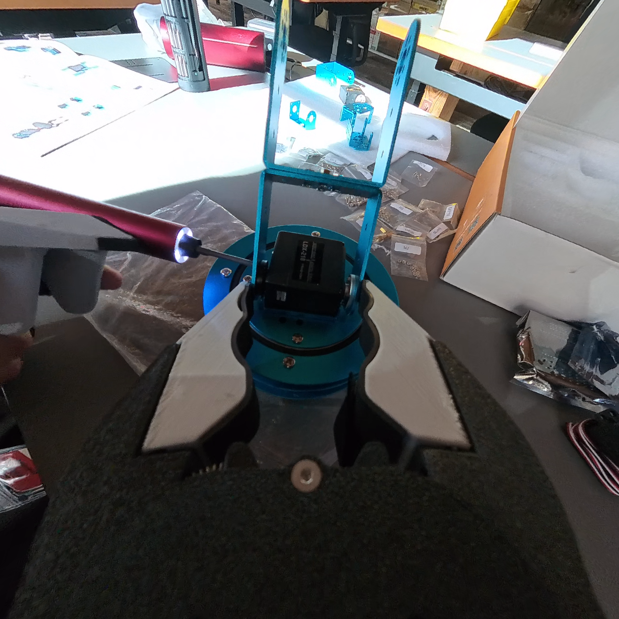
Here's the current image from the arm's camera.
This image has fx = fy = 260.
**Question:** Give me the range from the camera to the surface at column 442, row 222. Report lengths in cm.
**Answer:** roughly 33.8 cm

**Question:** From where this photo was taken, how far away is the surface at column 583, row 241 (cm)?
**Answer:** roughly 25.9 cm

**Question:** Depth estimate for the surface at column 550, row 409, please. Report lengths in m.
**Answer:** roughly 0.217 m

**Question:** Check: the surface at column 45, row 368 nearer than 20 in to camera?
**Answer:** yep

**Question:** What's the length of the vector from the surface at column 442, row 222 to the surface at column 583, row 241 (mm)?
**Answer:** roughly 135 mm

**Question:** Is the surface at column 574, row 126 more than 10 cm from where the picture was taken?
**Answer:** yep

